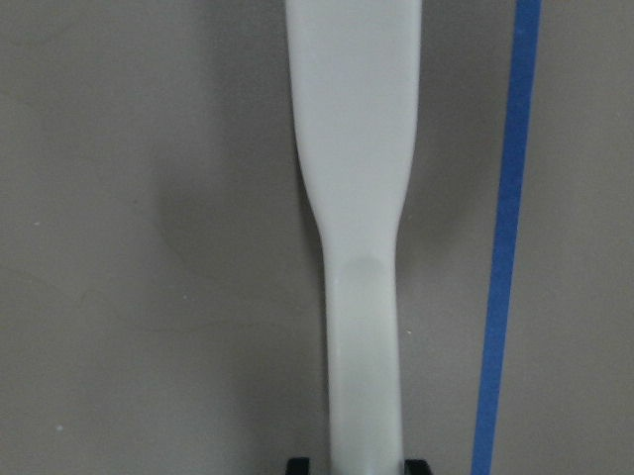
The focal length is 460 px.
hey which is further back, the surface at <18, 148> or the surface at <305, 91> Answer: the surface at <18, 148>
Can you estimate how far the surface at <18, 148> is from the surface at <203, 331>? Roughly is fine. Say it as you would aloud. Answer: eleven centimetres
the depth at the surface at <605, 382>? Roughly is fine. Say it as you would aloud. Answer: twenty-two centimetres
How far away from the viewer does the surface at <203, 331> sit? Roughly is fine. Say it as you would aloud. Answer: twenty-one centimetres
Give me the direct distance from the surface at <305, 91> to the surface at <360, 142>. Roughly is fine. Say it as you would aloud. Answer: two centimetres
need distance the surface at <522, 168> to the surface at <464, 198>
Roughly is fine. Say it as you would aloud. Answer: three centimetres
